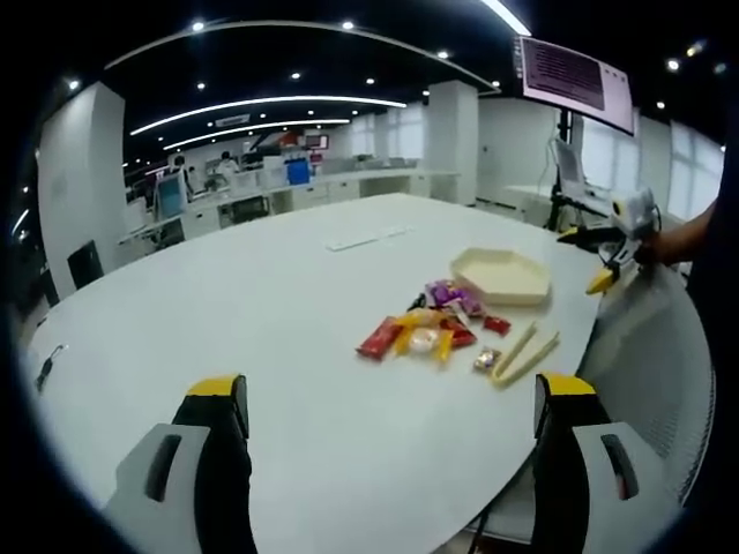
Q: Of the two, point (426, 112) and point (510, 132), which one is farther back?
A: point (426, 112)
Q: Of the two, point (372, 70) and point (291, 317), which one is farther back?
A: point (372, 70)
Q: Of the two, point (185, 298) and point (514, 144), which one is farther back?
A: point (514, 144)
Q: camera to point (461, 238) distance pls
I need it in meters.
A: 0.70
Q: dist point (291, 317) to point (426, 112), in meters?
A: 5.87
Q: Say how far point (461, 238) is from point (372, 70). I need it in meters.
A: 4.69
